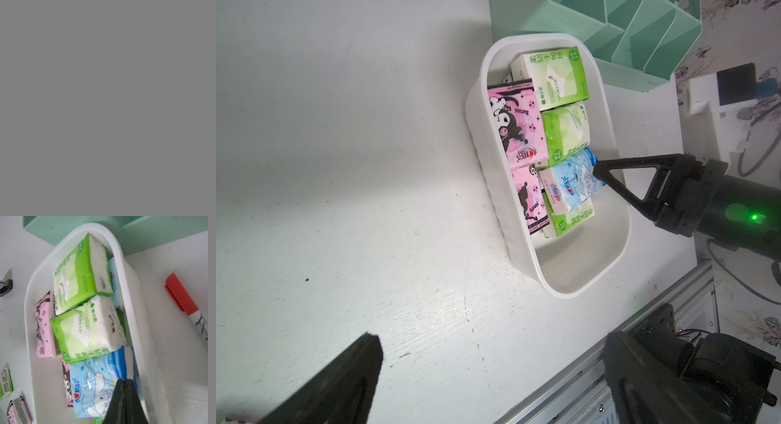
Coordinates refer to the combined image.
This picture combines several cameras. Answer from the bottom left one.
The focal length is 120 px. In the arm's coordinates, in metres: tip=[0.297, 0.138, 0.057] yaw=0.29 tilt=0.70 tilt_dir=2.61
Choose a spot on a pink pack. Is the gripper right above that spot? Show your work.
Pink pack: pixel (17, 410)
Going straight down, the gripper lands at: (143, 366)
Offset right in the image ≈ -0.312 m
Offset up in the image ≈ -0.150 m
Image right, in the arm's axes = (cos(yaw), sin(yaw)) = (cos(0.29), sin(0.29)) = (0.958, 0.286)
Image up, in the arm's axes = (-sin(yaw), cos(yaw)) = (-0.286, 0.958)
Move = offset right × image right + offset up × image up = -0.312 × (0.958, 0.286) + (-0.150) × (-0.286, 0.958) = (-0.256, -0.233) m
Target = tip + move = (0.297, 0.138) + (-0.256, -0.233) = (0.041, -0.095) m
Distance to move = √((-0.256)² + (-0.233)²) = 0.346 m
Lined up (within 0.02 m)? 0.346 ≥ 0.02, so no
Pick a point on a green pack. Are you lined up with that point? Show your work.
Green pack: pixel (2, 383)
Going straight down, the gripper lands at: (143, 366)
Offset right in the image ≈ -0.418 m
Offset up in the image ≈ -0.116 m
Image right, in the arm's axes = (cos(yaw), sin(yaw)) = (cos(0.29), sin(0.29)) = (0.958, 0.286)
Image up, in the arm's axes = (-sin(yaw), cos(yaw)) = (-0.286, 0.958)
Move = offset right × image right + offset up × image up = -0.418 × (0.958, 0.286) + (-0.116) × (-0.286, 0.958) = (-0.367, -0.231) m
Target = tip + move = (0.297, 0.138) + (-0.367, -0.231) = (-0.070, -0.093) m
Distance to move = √((-0.367)² + (-0.231)²) = 0.434 m
Lined up (within 0.02 m)? 0.434 ≥ 0.02, so no
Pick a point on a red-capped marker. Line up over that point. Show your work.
Red-capped marker: pixel (189, 302)
Going straight down, the gripper lands at: (143, 366)
Offset right in the image ≈ 0.048 m
Offset up in the image ≈ 0.066 m
Image right, in the arm's axes = (cos(yaw), sin(yaw)) = (cos(0.29), sin(0.29)) = (0.958, 0.286)
Image up, in the arm's axes = (-sin(yaw), cos(yaw)) = (-0.286, 0.958)
Move = offset right × image right + offset up × image up = 0.048 × (0.958, 0.286) + 0.066 × (-0.286, 0.958) = (0.027, 0.077) m
Target = tip + move = (0.297, 0.138) + (0.027, 0.077) = (0.324, 0.215) m
Distance to move = √(0.027² + 0.077²) = 0.082 m
Lined up before moving (within 0.02 m)? 0.082 ≥ 0.02, so no
